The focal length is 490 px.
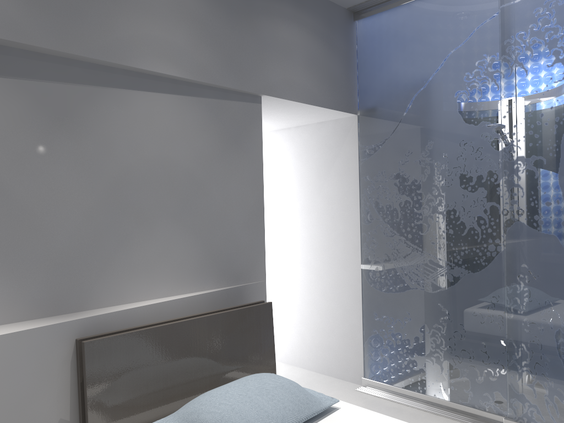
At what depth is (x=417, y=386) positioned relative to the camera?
3.27 m

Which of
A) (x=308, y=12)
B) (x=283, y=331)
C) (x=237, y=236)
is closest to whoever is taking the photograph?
(x=237, y=236)

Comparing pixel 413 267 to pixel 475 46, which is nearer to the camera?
pixel 475 46

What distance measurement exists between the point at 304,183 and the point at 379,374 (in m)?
1.56

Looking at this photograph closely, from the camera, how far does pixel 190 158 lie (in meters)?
2.55

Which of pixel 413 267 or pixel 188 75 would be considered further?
pixel 413 267

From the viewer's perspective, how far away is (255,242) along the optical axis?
2859mm

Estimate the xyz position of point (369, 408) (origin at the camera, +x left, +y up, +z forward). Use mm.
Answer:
(-572, -1294, 3201)

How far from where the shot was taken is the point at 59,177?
2.07 meters

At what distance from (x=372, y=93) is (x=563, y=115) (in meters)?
1.27

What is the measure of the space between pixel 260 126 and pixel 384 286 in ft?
4.71

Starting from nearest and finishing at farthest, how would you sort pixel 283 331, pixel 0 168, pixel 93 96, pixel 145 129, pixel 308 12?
pixel 0 168, pixel 93 96, pixel 145 129, pixel 308 12, pixel 283 331

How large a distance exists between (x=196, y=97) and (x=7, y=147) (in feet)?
3.19

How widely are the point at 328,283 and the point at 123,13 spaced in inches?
95.4

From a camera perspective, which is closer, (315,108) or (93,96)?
(93,96)

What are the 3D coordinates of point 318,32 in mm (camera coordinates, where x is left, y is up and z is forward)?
(-241, 1198, 3263)

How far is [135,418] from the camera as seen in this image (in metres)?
2.05

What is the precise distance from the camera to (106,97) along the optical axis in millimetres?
2225

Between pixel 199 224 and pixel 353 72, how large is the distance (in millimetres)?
1751

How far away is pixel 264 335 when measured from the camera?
259 cm

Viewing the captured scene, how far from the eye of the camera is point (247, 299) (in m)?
2.79

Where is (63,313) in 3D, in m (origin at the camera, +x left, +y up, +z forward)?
(0.93, -0.43, 2.08)

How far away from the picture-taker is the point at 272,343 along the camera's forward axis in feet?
8.63
